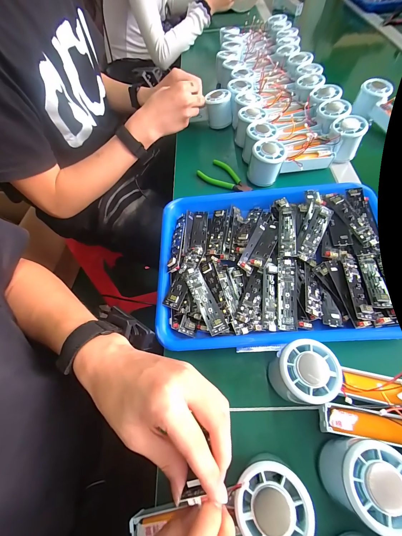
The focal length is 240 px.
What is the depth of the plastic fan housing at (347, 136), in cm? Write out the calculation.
Edges: (349, 114), (349, 161)
Actual size across the view ≈ 8.6 cm
Size in the image = 161 − 114 = 47 px
Depth = focal length × actual size / size in the image = 240 × 8.6 / 47 = 43.9 cm
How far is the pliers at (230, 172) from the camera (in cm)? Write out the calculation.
Edges: (197, 170), (251, 190)
Actual size across the view ≈ 11.1 cm
Size in the image = √((251 − 197)² + (190 − 170)²) = 58 px
Depth = focal length × actual size / size in the image = 240 × 11.1 / 58 = 45.9 cm
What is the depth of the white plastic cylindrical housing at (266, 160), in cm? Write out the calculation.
Edges: (272, 140), (260, 187)
Actual size across the view ≈ 8.7 cm
Size in the image = √((272 − 260)² + (187 − 140)²) = 49 px
Depth = focal length × actual size / size in the image = 240 × 8.7 / 49 = 42.6 cm
